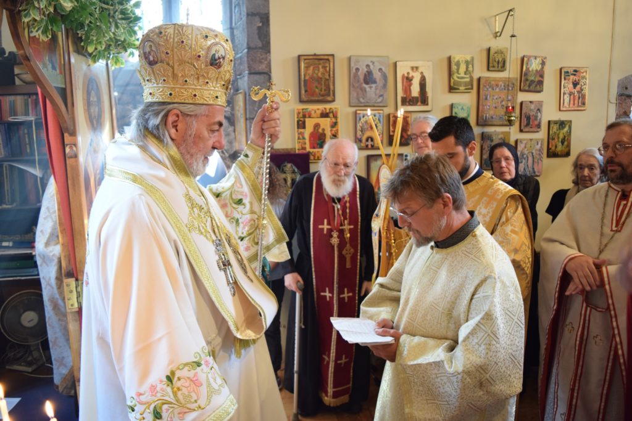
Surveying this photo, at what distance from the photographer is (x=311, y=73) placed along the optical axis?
468 cm

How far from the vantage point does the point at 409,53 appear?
16.2 ft

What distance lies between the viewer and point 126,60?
5.76 meters

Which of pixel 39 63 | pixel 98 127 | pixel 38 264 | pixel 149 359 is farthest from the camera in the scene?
pixel 38 264

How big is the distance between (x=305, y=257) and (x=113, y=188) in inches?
91.7

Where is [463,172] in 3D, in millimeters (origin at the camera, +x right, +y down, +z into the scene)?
(899, -234, 2861)

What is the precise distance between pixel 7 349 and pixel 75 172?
283cm

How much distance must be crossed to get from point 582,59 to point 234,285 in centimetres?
540

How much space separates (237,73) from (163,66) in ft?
10.8

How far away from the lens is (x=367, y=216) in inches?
145

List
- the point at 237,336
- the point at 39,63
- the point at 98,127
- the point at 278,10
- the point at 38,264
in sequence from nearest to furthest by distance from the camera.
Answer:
the point at 237,336 < the point at 39,63 < the point at 98,127 < the point at 38,264 < the point at 278,10

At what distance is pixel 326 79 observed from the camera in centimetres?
473

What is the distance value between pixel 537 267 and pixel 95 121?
3.63 m

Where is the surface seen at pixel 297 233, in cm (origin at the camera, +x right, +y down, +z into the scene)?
(-15, 19, 378)

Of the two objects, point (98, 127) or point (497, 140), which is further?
point (497, 140)

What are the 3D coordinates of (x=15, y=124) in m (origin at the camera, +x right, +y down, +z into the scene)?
(-2.91, -0.83, 4.54)

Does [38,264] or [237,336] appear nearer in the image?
[237,336]

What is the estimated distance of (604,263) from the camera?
2287 millimetres

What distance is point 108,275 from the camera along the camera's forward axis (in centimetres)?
136

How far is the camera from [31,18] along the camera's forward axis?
2121mm

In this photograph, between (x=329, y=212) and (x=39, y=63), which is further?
(x=329, y=212)

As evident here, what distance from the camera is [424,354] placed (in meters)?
1.66

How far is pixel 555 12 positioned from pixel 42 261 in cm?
578
